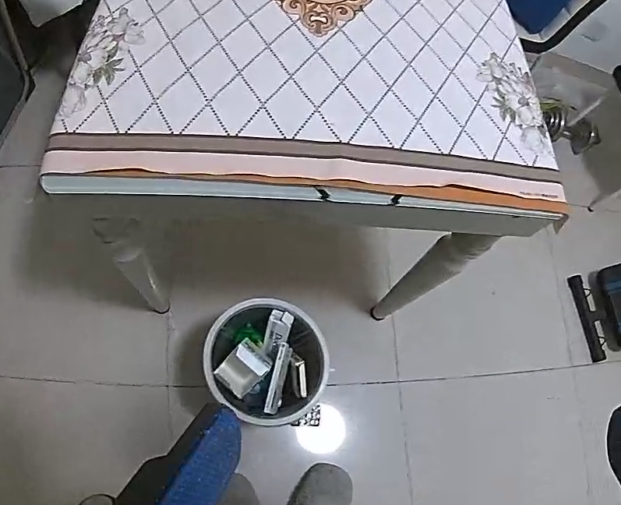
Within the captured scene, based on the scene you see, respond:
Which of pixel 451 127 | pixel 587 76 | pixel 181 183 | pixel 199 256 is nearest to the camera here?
pixel 181 183

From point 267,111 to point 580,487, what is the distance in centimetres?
137.4

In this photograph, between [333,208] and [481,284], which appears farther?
[481,284]

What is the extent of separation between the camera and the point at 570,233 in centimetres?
149.9

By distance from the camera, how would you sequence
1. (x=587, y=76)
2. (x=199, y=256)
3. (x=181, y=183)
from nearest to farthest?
(x=181, y=183) → (x=199, y=256) → (x=587, y=76)

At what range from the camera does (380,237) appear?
1.334 meters

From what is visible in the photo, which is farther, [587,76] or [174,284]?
[587,76]

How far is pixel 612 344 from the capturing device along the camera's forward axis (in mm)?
1340

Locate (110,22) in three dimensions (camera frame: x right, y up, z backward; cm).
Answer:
(-29.2, 30.9, -56.7)

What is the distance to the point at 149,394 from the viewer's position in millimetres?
1070

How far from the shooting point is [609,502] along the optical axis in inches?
45.60

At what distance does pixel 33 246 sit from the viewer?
113.2cm

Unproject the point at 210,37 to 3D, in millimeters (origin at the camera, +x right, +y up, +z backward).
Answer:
(-145, 282, -585)

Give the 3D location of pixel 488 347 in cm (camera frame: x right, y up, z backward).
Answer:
(50.3, -27.2, -127.8)

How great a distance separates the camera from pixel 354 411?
114.8 centimetres

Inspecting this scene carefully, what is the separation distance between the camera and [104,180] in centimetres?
49.3

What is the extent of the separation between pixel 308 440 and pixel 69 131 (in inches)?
34.91

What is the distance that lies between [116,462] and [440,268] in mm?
862

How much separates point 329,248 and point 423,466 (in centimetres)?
62.7

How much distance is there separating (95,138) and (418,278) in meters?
0.669

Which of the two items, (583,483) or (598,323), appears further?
(598,323)

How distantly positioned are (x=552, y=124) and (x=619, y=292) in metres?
0.680

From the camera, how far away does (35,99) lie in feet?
4.243
